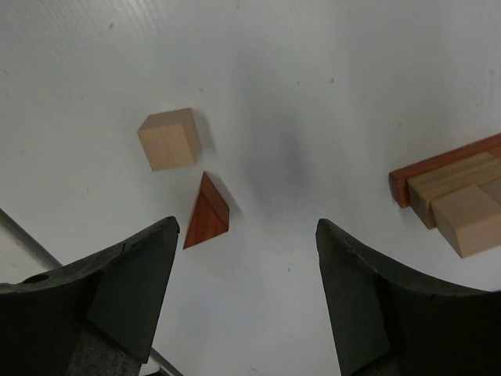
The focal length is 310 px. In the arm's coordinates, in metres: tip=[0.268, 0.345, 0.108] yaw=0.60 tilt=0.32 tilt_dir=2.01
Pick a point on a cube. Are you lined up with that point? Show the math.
Cube: at (169, 139)
Where the gripper would land: (244, 144)
Offset right in the image ≈ -0.047 m
Offset up in the image ≈ 0.018 m
Image right, in the arm's axes = (cos(yaw), sin(yaw)) = (cos(0.60), sin(0.60)) = (0.825, 0.565)
Image up, in the arm's axes = (-sin(yaw), cos(yaw)) = (-0.565, 0.825)
Move = offset right * image right + offset up * image up = -0.047 * (0.825, 0.565) + 0.018 * (-0.565, 0.825) = (-0.049, -0.012) m
Goal = tip + move = (0.268, 0.345) + (-0.049, -0.012) = (0.219, 0.333) m
Length of the move = sqrt((-0.049)^2 + (-0.012)^2) = 0.050 m
Lined up (within 0.02 m)? 0.050 >= 0.02, so no
